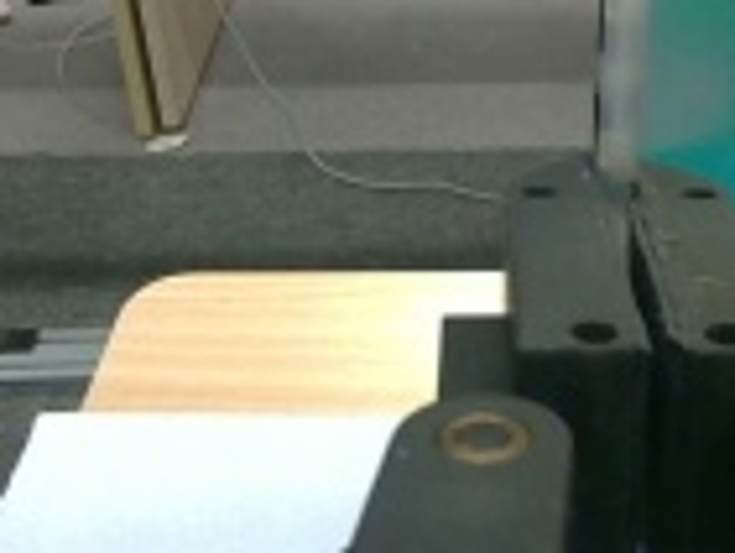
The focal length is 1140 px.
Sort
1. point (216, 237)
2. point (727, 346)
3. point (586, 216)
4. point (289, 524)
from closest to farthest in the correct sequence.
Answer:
point (727, 346), point (586, 216), point (289, 524), point (216, 237)

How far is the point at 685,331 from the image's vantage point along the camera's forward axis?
78mm

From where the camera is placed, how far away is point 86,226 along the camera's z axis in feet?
5.286

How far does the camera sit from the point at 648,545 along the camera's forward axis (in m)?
0.083

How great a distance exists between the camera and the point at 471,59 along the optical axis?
6.528 ft

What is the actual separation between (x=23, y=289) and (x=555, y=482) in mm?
1514

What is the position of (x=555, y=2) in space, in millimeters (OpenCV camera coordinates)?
(371, -538, 2166)

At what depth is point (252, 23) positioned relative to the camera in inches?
83.32

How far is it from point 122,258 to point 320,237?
0.261 metres

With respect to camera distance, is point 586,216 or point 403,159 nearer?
point 586,216

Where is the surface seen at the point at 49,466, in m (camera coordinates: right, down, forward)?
(-0.095, 0.057, 0.366)

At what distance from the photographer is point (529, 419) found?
0.074 metres

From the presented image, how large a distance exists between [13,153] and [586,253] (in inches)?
69.70

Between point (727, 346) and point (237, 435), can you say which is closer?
point (727, 346)

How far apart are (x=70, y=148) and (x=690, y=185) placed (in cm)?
173.8

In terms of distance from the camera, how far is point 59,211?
5.391ft

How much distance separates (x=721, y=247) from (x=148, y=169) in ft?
5.504

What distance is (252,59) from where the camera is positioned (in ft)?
6.501

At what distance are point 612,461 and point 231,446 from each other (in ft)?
0.972

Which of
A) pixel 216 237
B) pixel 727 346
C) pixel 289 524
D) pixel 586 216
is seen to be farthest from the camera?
pixel 216 237

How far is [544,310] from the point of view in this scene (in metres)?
0.084

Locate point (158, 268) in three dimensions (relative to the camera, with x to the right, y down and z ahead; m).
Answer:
(-0.266, -0.013, 1.536)
